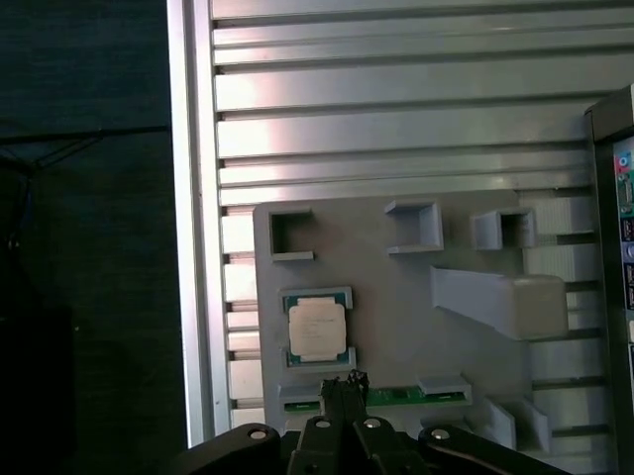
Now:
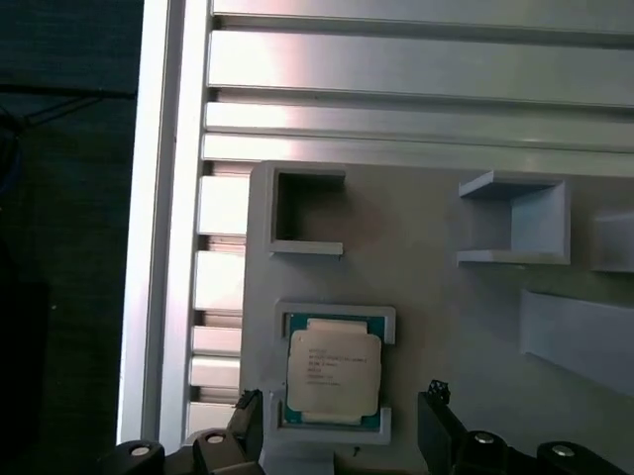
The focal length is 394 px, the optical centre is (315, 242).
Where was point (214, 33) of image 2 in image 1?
[219, 123]
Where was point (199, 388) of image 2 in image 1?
[234, 352]
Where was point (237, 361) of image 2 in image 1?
[257, 332]
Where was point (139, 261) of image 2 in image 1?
[187, 275]
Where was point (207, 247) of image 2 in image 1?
[229, 262]
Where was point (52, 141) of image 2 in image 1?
[59, 178]
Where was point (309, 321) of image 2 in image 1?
[299, 300]
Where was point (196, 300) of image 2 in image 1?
[226, 296]
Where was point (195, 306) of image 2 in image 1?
[226, 300]
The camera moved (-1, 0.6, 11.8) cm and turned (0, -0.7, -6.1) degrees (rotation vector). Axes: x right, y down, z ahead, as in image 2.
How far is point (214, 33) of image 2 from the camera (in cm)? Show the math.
Same point in image 1: (219, 123)
Lens distortion: small
With the camera's turn undone = (219, 123) rotated by (0, 0.7, 6.1) degrees = (237, 114)
Disparity in y = 114 - 33 = 81 px
Pixels from centre = 114 - 242 = -128 px
Depth = (focal length * move down - pixels from centre * move ahead) / disparity = (394 * 0.6 - (-128) * 11.8) / 81 = (236.4 - (-1510.4)) / 81 = 1746.8 / 81 = 21.6 cm
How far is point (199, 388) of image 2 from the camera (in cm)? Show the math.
Same point in image 1: (234, 352)
Lens distortion: small
With the camera's turn undone = (234, 352) rotated by (0, 0.7, 6.1) degrees = (228, 343)
Disparity in y = 343 - 388 = -45 px
Pixels from centre = 343 - 242 = 101 px
Depth = (focal length * move down - pixels from centre * move ahead) / disparity = (394 * 0.6 - 101 * 11.8) / (-45) = (236.4 - 1191.8) / (-45) = -955.4 / (-45) = 21.2 cm
